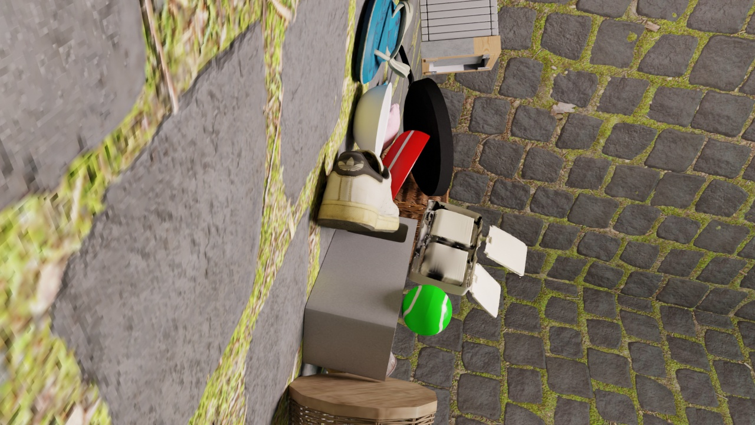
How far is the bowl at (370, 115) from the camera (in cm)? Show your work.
Edge pixels: (390, 82), (376, 155)
Actual size across the view ≈ 10.4 cm
Size in pixels = √((390 - 376)² + (155 - 82)²) = 74 px
Focal length ≈ 540 px
Depth = focal length · actual size / size in pixels = 540 · 10.4 / 74 = 75.9 cm
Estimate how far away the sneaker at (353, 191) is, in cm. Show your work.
Edge pixels: (317, 214), (399, 214)
Actual size across the view ≈ 10.6 cm
Size in pixels = 399 - 317 = 82 px
Depth = focal length · actual size / size in pixels = 540 · 10.6 / 82 = 69.8 cm
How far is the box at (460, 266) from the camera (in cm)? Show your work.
Edge pixels: (420, 229), (524, 274)
Actual size across the view ≈ 17.7 cm
Size in pixels = √((524 - 420)² + (274 - 229)²) = 113 px
Depth = focal length · actual size / size in pixels = 540 · 17.7 / 113 = 84.6 cm
